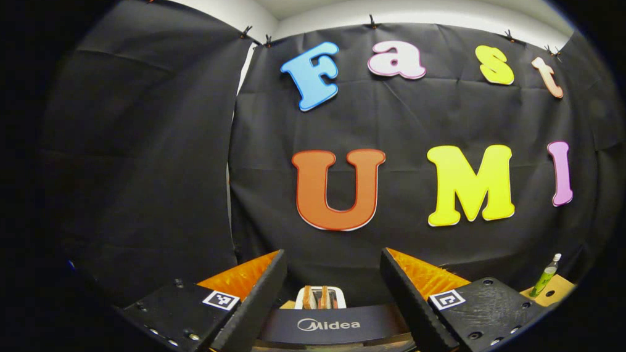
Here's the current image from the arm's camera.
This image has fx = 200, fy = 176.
Which one is more in the foreground, pixel (226,103) or pixel (461,155)?
Answer:
Pixel (461,155).
Estimate the camera's range to pixel (248,51). Give it in centimeters. Roughly is fine.
Answer:
About 81 cm.
How far off is pixel (344,211) from whoever took this picture (centimeters)? Roughly is fine.
Answer:
63 cm, roughly.
